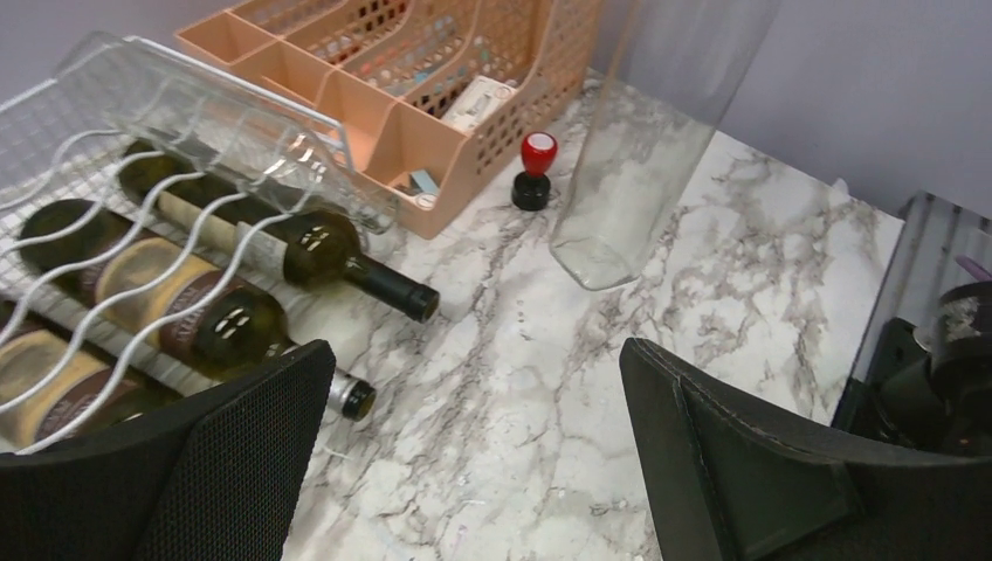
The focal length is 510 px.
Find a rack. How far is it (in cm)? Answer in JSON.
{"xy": [373, 61], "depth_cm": 53.4}
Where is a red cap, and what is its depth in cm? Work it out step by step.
Location: (538, 146)
Opposite edges: (539, 132), (539, 175)
Apparent span = 175 − 132 = 43 px
Physical span ≈ 4.0 cm
Distance from the camera = focal length × physical span / apparent span = 510 × 4.0 / 43 = 47.4 cm
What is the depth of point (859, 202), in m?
0.579
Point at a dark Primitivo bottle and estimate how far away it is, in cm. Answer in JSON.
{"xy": [32, 351], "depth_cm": 31.7}
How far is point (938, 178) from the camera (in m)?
0.570
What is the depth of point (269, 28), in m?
0.581
